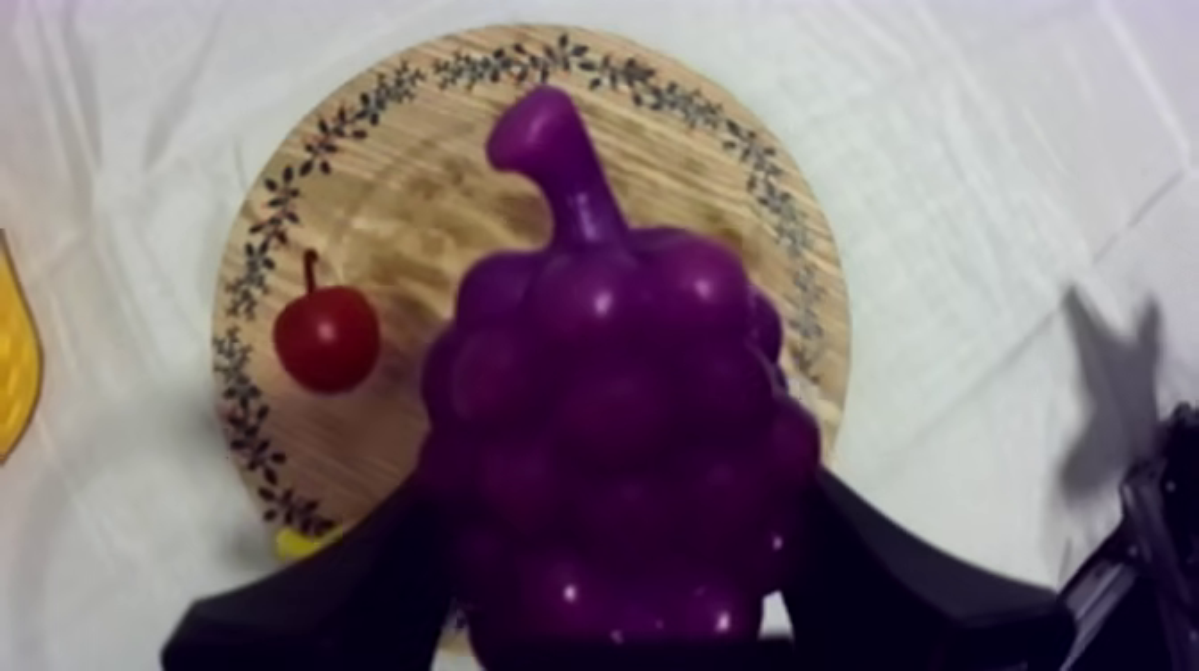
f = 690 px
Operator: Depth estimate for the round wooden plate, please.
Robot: 33.4 centimeters
